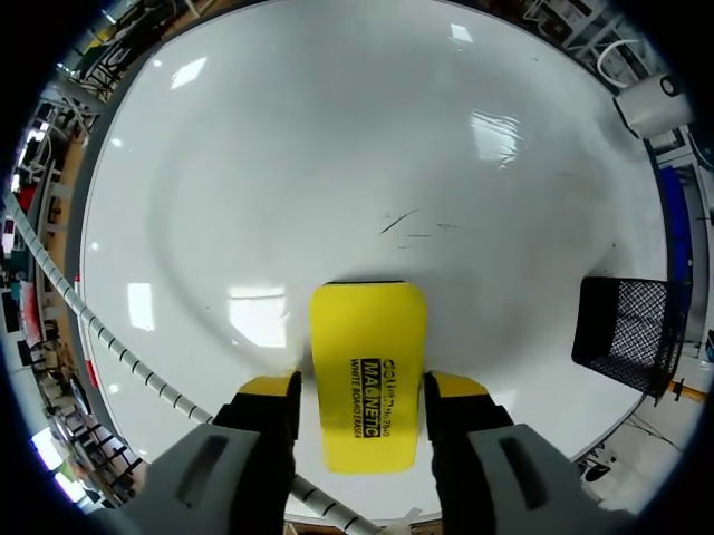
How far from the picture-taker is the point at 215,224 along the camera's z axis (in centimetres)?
11.9

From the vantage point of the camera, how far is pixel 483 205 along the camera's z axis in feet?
0.402

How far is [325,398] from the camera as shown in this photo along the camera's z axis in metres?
0.094

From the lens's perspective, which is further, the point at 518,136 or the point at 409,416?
the point at 518,136

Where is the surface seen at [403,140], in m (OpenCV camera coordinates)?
(0.024, -0.078, 0.121)

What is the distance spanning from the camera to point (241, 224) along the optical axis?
120mm

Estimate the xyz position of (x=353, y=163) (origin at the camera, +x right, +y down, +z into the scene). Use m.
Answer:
(-0.005, -0.061, 0.121)

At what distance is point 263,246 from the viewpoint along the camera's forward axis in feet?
0.394

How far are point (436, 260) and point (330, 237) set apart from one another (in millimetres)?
58

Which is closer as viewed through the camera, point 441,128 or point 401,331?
point 401,331

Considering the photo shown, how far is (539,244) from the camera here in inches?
4.87

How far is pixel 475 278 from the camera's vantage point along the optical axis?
123 millimetres

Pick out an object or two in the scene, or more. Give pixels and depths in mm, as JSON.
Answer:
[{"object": "yellow eraser", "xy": [368, 372], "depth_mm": 93}]

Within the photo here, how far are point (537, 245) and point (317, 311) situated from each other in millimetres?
141

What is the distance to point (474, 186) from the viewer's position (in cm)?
12.2

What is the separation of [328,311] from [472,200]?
0.101m

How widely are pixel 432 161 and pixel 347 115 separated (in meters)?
0.059
